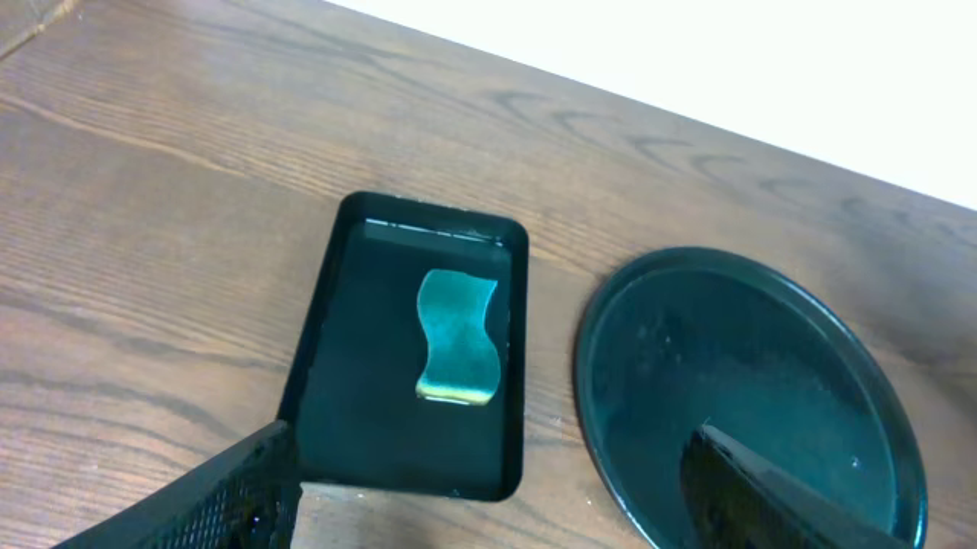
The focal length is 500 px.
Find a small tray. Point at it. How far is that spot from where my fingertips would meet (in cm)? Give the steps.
Where the fingertips would meet: at (487, 449), depth ≈ 9.5 cm
Small tray: at (388, 439), depth ≈ 40.5 cm
Forward = object depth − fingertip depth = 40.5 − 9.5 = 31.0 cm
Right of the fingertips ≈ -8.4 cm
Down from the fingertips ≈ 10.2 cm
Total distance = √(forward² + right² + down²) = √(31.0² + (-8.4)² + 10.2²) = 33.7 cm
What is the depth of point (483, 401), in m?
0.42
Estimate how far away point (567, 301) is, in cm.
52.1
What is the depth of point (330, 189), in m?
0.53
